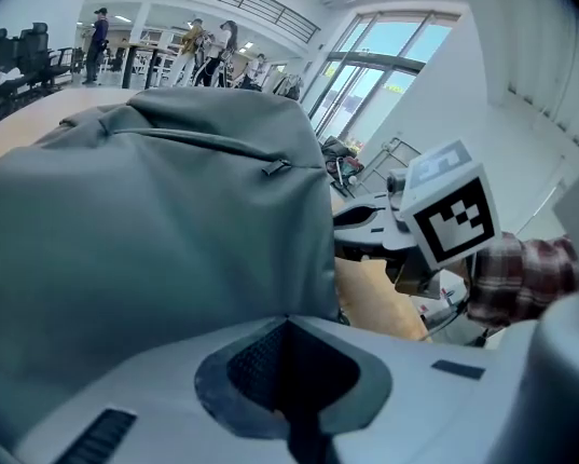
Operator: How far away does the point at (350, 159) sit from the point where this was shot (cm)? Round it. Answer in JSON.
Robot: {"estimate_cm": 224}
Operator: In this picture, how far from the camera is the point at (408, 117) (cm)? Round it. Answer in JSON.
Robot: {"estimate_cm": 177}
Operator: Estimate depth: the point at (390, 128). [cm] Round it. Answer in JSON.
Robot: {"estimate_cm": 198}
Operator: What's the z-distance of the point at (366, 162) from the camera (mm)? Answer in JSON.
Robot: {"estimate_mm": 2240}
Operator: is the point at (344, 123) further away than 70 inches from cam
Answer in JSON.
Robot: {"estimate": true}
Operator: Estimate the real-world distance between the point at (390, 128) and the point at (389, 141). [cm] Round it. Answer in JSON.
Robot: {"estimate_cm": 24}
